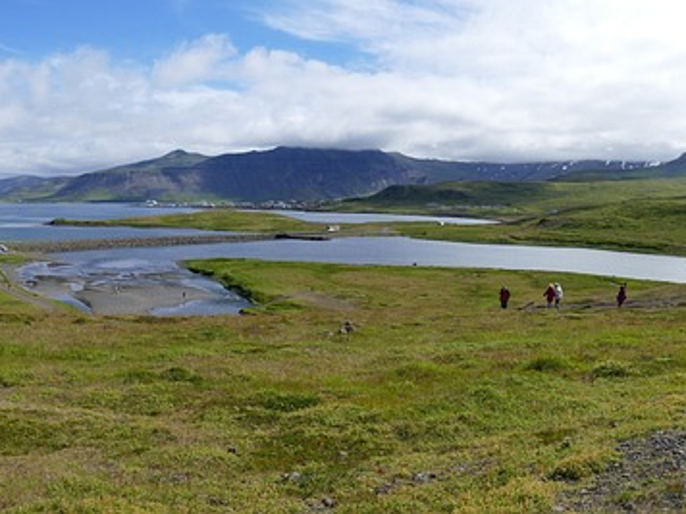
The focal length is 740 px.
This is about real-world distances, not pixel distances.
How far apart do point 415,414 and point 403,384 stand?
6.27 metres

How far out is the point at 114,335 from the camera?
5296 cm

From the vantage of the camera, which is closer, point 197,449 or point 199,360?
point 197,449

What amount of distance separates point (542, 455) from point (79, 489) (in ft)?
41.2

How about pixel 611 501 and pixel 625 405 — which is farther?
pixel 625 405

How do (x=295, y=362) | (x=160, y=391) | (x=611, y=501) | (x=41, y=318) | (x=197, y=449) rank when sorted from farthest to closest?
1. (x=41, y=318)
2. (x=295, y=362)
3. (x=160, y=391)
4. (x=197, y=449)
5. (x=611, y=501)

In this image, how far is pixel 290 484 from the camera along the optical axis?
20259 millimetres

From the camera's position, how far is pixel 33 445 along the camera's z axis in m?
24.3

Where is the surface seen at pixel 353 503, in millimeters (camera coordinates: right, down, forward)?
(243, 6062, 18308)

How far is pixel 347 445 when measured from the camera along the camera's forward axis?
2413cm

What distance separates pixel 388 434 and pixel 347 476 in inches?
185

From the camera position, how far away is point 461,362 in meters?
39.1

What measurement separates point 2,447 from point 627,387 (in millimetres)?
23840

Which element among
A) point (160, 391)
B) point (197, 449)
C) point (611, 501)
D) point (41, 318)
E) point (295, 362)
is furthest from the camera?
point (41, 318)

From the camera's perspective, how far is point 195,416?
1124 inches

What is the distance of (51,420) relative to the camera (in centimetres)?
2678

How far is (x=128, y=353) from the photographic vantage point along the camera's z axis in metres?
45.3

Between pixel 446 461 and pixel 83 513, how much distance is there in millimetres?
9942

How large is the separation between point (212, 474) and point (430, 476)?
6245 millimetres

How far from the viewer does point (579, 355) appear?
1576 inches

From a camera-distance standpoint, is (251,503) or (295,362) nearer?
(251,503)

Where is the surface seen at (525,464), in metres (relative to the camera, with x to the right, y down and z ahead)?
(4.76, 5.47, 19.90)

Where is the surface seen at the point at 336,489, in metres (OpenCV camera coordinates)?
(-0.20, 6.14, 19.58)
